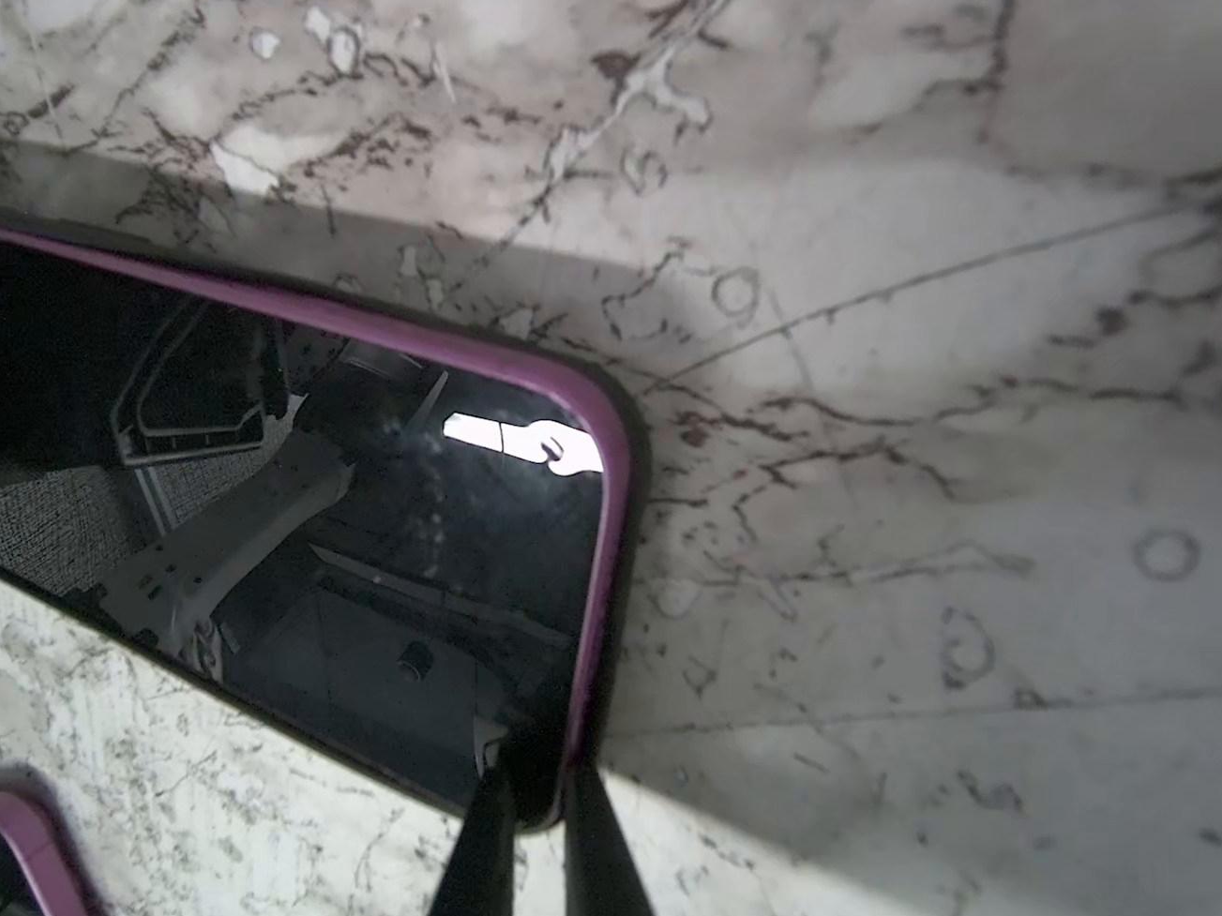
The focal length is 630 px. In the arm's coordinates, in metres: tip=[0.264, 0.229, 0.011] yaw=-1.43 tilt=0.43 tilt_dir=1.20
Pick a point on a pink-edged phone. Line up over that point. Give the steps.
Pink-edged phone: at (2, 884)
Where the gripper would land: (541, 792)
Offset right in the image ≈ -0.159 m
Offset up in the image ≈ -0.082 m
Image right, in the arm's axes = (cos(yaw), sin(yaw)) = (cos(-1.43), sin(-1.43)) = (0.140, -0.990)
Image up, in the arm's axes = (-sin(yaw), cos(yaw)) = (0.990, 0.140)
Move = offset right × image right + offset up × image up = -0.159 × (0.140, -0.990) + (-0.082) × (0.990, 0.140) = (-0.103, 0.146) m
New position = tip + move = (0.264, 0.229) + (-0.103, 0.146) = (0.161, 0.375) m
Length of the move = √((-0.103)² + 0.146²) = 0.179 m
Already lined up (within 0.02 m)? 0.179 ≥ 0.02, so no
